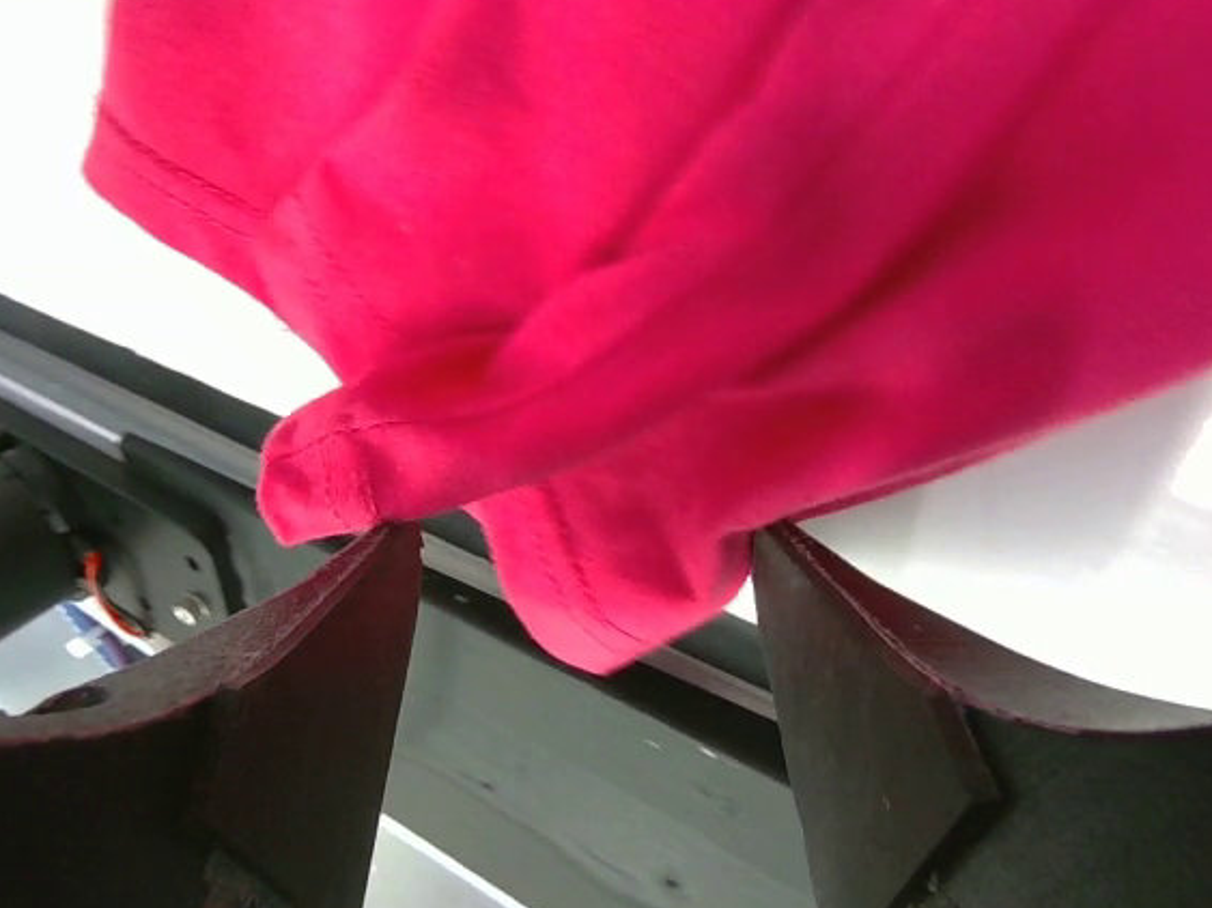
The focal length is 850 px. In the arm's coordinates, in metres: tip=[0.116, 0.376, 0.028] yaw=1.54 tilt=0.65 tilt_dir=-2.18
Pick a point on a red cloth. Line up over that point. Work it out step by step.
Red cloth: at (683, 227)
Spot straight below the gripper: (594, 526)
Error right in the picture ≈ 0.013 m
Error up in the picture ≈ 0.056 m
Picture right, in the arm's axes = (cos(yaw), sin(yaw)) = (cos(1.54), sin(1.54)) = (0.031, 1.000)
Picture up, in the arm's axes = (-sin(yaw), cos(yaw)) = (-1.000, 0.031)
Move = error right × picture right + error up × picture up = 0.013 × (0.031, 1.000) + 0.056 × (-1.000, 0.031) = (-0.056, 0.015) m
Target = tip + move = (0.116, 0.376) + (-0.056, 0.015) = (0.060, 0.391) m
Distance to move = √((-0.056)² + 0.015²) = 0.058 m
Already lined up (within 0.02 m)? 0.058 ≥ 0.02, so no
